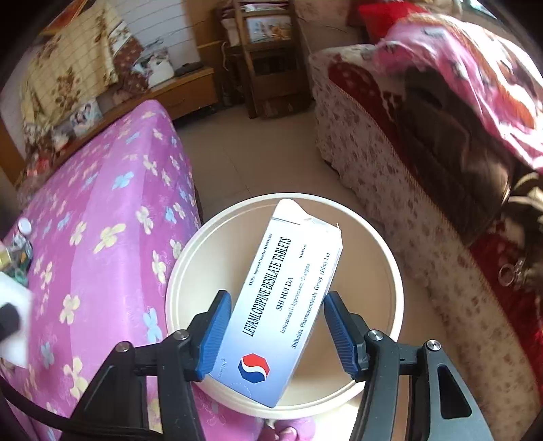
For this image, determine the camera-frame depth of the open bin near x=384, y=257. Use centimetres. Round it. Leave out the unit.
21
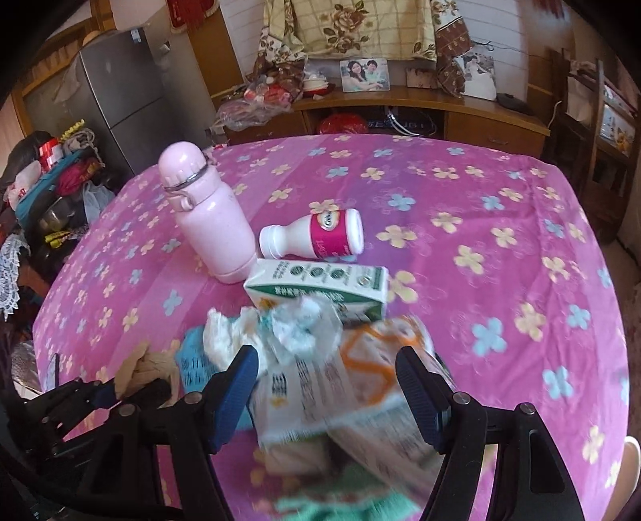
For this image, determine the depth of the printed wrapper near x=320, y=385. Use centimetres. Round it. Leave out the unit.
15
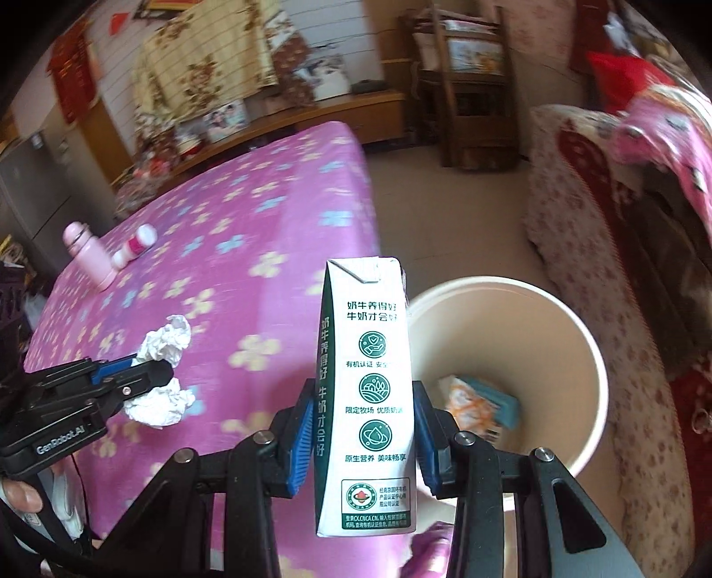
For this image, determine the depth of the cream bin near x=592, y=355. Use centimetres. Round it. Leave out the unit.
22
